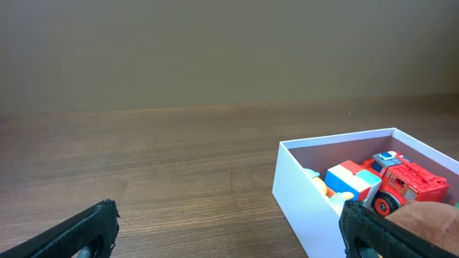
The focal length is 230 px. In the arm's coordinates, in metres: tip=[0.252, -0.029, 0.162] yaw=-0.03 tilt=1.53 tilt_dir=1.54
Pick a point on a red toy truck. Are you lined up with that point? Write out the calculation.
Red toy truck: pixel (410, 183)
Going straight down, the gripper lands: below the image
Error right in the image ≈ 0.218 m
Error up in the image ≈ 0.143 m
Image right, in the arm's axes = (cos(yaw), sin(yaw)) = (cos(-0.03), sin(-0.03)) = (1.000, -0.030)
Image up, in the arm's axes = (-sin(yaw), cos(yaw)) = (0.030, 1.000)
Move = error right · image right + error up · image up = 0.218 · (1.000, -0.030) + 0.143 · (0.030, 1.000) = (0.222, 0.136) m
Goal = tip + move = (0.252, -0.029) + (0.222, 0.136) = (0.474, 0.107) m
Distance to move = √(0.222² + 0.136²) = 0.260 m
Lined up (within 0.02 m)? 0.260 ≥ 0.02, so no
